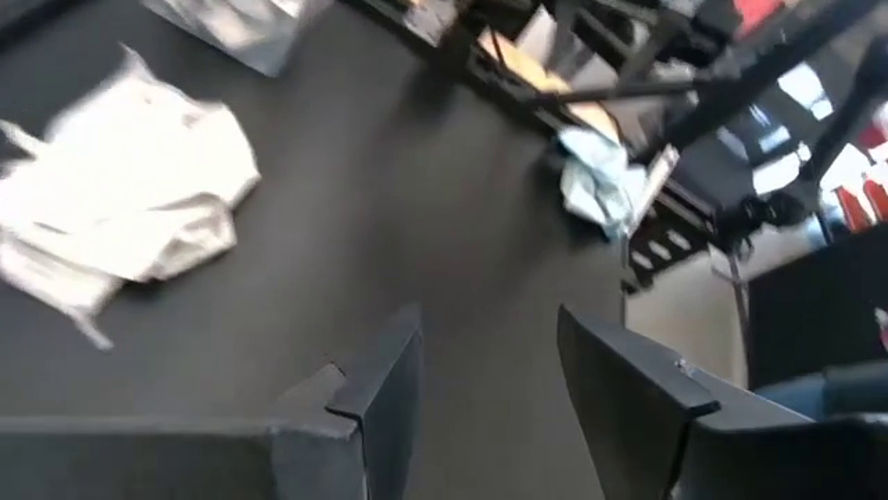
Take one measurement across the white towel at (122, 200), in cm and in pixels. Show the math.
Physical size ≈ 16.5 cm
Edge pixels: (55, 118), (181, 272)
Size in pixels = sqrt((181 - 55)^2 + (272 - 118)^2) = 199 px
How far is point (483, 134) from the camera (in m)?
0.66
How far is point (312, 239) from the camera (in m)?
0.45
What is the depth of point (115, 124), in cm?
35.1
